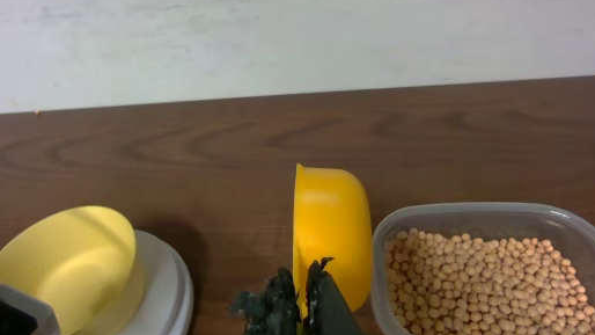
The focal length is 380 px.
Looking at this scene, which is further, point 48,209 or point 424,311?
point 48,209

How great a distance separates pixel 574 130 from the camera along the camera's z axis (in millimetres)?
449

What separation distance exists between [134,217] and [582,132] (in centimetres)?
52.6

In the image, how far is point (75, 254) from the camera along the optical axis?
316 millimetres

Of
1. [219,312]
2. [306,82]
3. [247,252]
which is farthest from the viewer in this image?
[306,82]

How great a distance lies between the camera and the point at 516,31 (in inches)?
19.11

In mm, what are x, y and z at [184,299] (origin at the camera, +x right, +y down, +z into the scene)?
(-93, 109, 307)

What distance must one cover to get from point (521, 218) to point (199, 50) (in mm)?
426

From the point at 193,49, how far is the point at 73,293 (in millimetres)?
338

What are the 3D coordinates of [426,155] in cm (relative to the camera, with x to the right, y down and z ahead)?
(15.0, -1.3, 43.8)

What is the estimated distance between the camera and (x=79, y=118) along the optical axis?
0.56m

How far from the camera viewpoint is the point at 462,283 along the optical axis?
260 millimetres

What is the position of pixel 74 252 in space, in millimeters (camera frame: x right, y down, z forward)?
(-191, 72, 315)

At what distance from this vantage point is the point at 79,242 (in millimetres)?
314

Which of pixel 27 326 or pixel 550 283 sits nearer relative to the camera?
pixel 27 326

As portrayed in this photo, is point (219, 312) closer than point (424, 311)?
No

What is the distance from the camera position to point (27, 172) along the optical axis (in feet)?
1.59

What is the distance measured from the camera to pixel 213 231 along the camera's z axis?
38.5 centimetres

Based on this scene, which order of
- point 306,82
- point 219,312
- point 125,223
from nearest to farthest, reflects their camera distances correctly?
1. point 125,223
2. point 219,312
3. point 306,82

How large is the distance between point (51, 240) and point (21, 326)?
13.7cm

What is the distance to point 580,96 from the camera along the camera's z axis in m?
0.49

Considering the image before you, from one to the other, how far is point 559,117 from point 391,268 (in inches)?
13.80

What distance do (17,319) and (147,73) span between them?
0.41m
